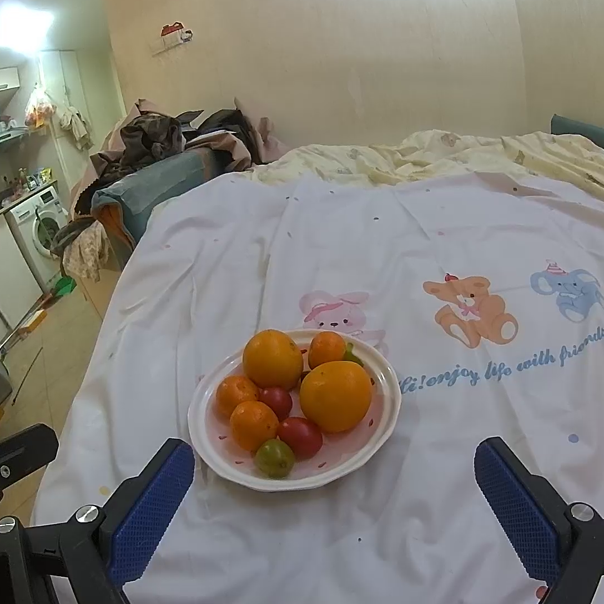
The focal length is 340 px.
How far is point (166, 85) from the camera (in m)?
1.134
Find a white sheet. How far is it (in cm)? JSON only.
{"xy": [392, 567], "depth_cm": 19.3}
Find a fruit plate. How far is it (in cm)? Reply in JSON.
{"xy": [342, 454], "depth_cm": 27.5}
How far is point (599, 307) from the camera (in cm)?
33.3
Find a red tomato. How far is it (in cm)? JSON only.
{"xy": [299, 434], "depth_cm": 27.4}
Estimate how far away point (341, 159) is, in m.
0.919
